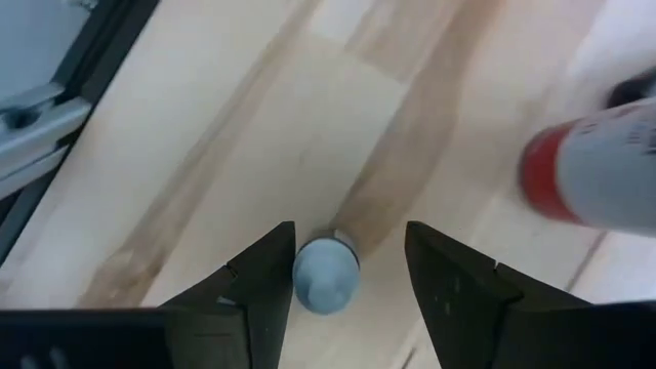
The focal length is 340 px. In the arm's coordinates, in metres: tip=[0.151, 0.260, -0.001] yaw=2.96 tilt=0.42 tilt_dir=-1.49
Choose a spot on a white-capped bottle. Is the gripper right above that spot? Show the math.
White-capped bottle: pixel (326, 276)
Where the gripper would land: (358, 238)
Offset right in the picture ≈ -0.007 m
Offset up in the picture ≈ -0.005 m
Picture right, in the arm's axes = (cos(yaw), sin(yaw)) = (cos(2.96), sin(2.96)) = (-0.984, 0.181)
Picture up, in the arm's axes = (-sin(yaw), cos(yaw)) = (-0.181, -0.984)
Move = offset right · picture right + offset up · picture up = -0.007 · (-0.984, 0.181) + (-0.005) · (-0.181, -0.984) = (0.008, 0.004) m
New position = tip + move = (0.151, 0.260) + (0.008, 0.004) = (0.159, 0.264) m
Distance to move = √(0.008² + 0.004²) = 0.009 m
Lined up (within 0.02 m)? 0.009 < 0.02, so yes
